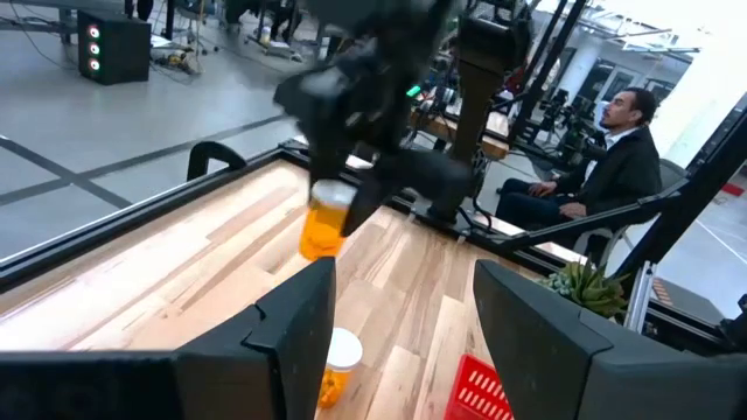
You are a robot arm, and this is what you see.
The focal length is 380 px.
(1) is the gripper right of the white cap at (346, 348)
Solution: yes
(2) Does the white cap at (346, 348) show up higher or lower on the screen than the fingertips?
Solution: lower
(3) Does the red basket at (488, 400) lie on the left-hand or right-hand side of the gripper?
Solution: right
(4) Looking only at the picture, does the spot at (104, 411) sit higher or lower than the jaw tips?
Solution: lower
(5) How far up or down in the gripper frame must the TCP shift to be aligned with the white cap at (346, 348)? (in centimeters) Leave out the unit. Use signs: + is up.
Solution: -18.2
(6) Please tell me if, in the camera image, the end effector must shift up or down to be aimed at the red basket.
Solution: down
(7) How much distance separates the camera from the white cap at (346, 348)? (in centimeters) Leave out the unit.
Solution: 35.0
